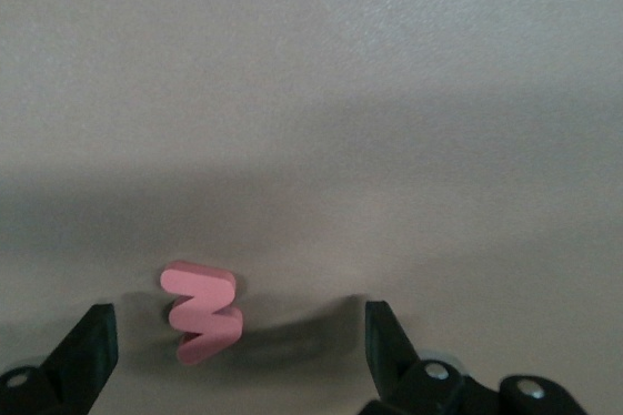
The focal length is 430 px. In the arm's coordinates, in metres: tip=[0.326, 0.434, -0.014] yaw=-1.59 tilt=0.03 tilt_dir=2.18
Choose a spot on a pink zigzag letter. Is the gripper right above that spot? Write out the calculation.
Pink zigzag letter: at (201, 311)
Spot straight below the gripper: (242, 308)
Offset right in the image ~ -0.012 m
Offset up in the image ~ 0.008 m
Image right, in the arm's axes = (cos(yaw), sin(yaw)) = (cos(-1.59), sin(-1.59)) = (-0.019, -1.000)
Image up, in the arm's axes = (-sin(yaw), cos(yaw)) = (1.000, -0.019)
Move = offset right * image right + offset up * image up = -0.012 * (-0.019, -1.000) + 0.008 * (1.000, -0.019) = (0.008, 0.012) m
Goal = tip + move = (0.326, 0.434) + (0.008, 0.012) = (0.334, 0.446) m
Distance to move = sqrt(0.008**2 + 0.012**2) = 0.014 m
Lined up (within 0.02 m)? 0.014 < 0.02, so yes
